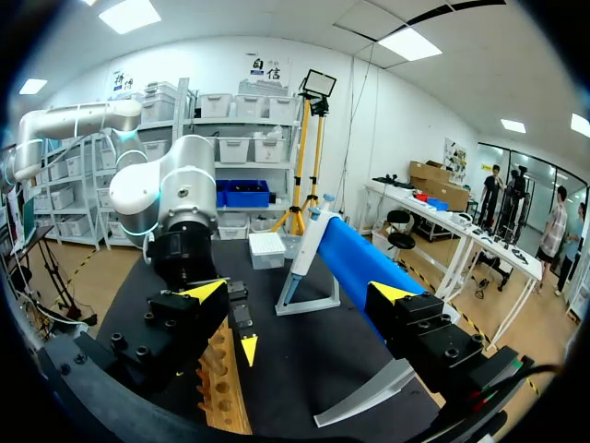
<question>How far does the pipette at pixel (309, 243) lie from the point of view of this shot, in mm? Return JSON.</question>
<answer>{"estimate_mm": 312}</answer>
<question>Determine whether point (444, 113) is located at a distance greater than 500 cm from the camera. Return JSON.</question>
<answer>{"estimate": false}</answer>
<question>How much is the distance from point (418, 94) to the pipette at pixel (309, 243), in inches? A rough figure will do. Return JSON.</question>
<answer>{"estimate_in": 147}</answer>
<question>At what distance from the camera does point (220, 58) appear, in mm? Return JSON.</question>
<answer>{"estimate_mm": 1629}</answer>
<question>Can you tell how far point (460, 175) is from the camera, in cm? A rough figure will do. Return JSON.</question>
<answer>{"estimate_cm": 337}</answer>
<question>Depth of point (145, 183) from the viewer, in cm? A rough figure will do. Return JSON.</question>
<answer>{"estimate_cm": 24}</answer>
